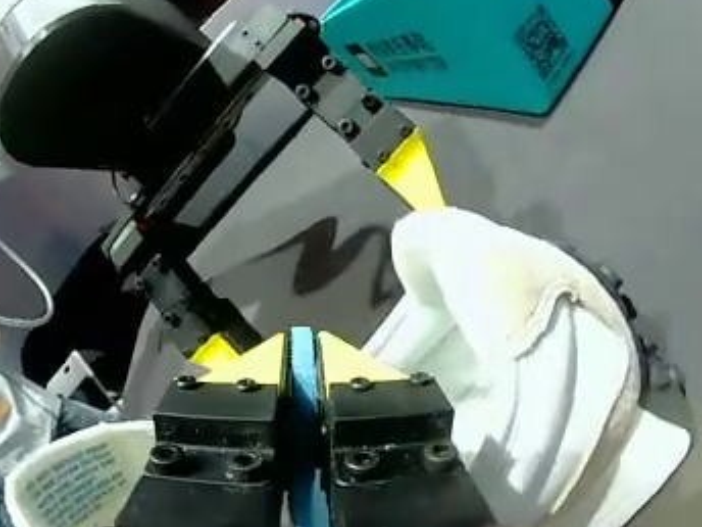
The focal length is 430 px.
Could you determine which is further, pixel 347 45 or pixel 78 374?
pixel 78 374

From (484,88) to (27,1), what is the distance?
0.314 meters

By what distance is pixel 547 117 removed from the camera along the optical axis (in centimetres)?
27.6

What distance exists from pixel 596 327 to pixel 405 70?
38.4 centimetres

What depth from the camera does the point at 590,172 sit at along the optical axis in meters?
0.220

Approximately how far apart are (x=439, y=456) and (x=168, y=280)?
137 millimetres

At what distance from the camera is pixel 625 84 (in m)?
0.225

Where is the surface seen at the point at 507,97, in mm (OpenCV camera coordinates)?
(122, -121, 297)

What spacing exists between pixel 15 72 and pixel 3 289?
3.048 meters

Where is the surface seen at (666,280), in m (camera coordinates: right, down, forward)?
(0.136, 0.015, 0.152)

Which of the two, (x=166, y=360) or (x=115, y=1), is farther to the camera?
(x=166, y=360)

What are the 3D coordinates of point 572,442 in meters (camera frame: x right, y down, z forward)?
(0.050, 0.043, 0.084)

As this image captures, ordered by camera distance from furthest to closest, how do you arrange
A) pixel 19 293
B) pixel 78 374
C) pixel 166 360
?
pixel 19 293 → pixel 78 374 → pixel 166 360

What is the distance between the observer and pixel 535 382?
0.277 ft

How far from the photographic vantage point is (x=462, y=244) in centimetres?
9.3

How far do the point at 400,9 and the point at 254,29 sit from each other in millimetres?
204

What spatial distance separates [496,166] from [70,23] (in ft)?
0.911

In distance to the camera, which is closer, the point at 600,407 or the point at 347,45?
the point at 600,407

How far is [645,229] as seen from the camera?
0.173 meters

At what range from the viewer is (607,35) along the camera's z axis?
261mm

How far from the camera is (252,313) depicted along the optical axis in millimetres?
462

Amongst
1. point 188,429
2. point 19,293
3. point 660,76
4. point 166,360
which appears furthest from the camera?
point 19,293

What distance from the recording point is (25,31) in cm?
8.5
